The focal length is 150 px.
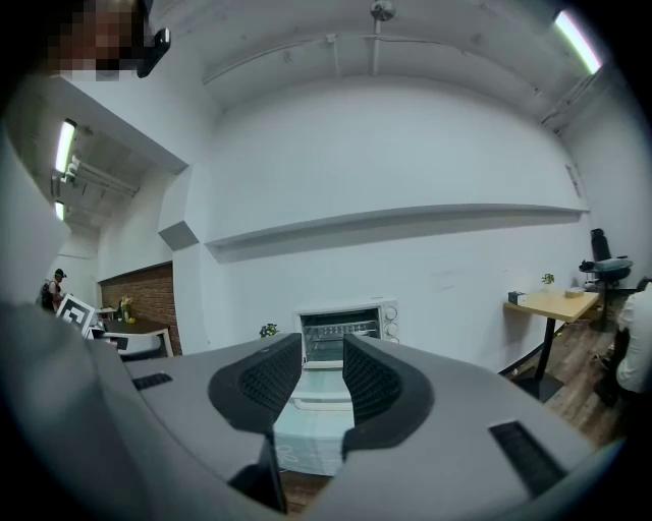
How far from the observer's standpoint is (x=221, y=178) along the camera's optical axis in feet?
3.398

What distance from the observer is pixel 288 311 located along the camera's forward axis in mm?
994

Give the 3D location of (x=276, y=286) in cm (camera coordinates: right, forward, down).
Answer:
(-33.2, 102.9, 19.7)

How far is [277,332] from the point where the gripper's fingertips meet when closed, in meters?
0.839

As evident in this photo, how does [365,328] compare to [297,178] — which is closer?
[365,328]

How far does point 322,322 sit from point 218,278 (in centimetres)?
95.9

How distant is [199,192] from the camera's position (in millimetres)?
963

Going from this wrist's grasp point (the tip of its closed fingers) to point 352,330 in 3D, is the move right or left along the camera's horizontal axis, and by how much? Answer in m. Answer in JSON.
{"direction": "right", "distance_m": 0.131}

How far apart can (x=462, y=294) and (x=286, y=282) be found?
3.966 ft

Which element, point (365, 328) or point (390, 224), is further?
point (390, 224)

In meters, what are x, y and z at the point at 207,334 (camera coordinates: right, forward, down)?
(-0.834, 0.875, 0.543)

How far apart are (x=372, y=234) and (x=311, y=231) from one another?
40.8 centimetres

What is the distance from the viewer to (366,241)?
38.43 inches

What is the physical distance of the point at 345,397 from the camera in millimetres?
363

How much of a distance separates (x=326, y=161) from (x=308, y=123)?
17.65 inches

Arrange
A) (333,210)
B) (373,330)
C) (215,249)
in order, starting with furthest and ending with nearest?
1. (215,249)
2. (333,210)
3. (373,330)

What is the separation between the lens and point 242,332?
3.362ft

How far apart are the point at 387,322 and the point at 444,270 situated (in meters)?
0.668

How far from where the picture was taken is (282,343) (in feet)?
0.292

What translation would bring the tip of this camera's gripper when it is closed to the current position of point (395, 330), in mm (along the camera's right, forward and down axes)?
(273, 411, 218)

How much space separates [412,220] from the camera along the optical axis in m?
0.945

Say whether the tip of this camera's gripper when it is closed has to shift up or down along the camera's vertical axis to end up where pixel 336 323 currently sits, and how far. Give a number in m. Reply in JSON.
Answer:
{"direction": "down", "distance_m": 0.228}

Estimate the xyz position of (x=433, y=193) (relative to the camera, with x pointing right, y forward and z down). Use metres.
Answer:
(0.665, 0.790, -0.393)

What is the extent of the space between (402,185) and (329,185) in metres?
0.446

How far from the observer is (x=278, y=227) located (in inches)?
36.70

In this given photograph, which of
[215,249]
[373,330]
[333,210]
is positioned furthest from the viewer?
[215,249]
